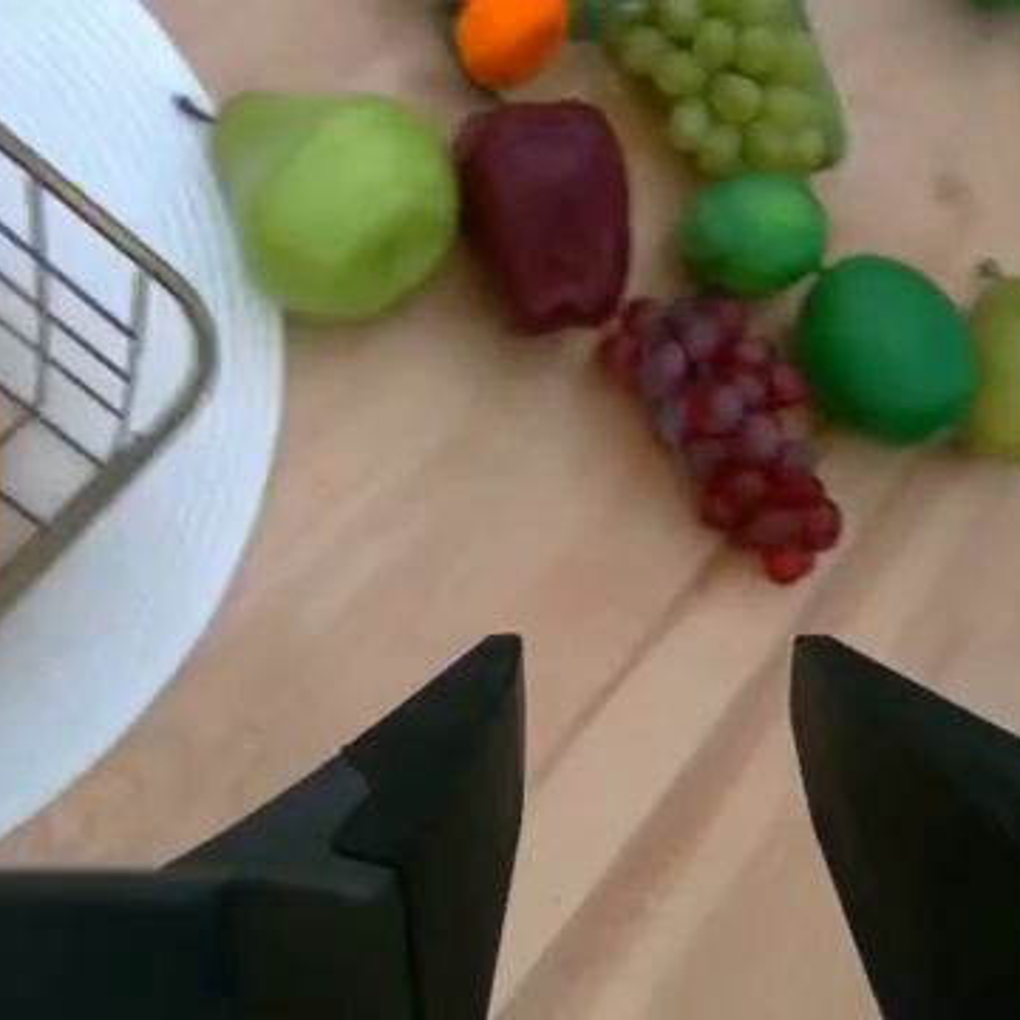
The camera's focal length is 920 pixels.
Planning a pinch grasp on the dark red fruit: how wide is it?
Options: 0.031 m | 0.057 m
0.057 m
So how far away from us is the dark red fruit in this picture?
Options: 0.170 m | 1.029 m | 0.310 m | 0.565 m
0.310 m
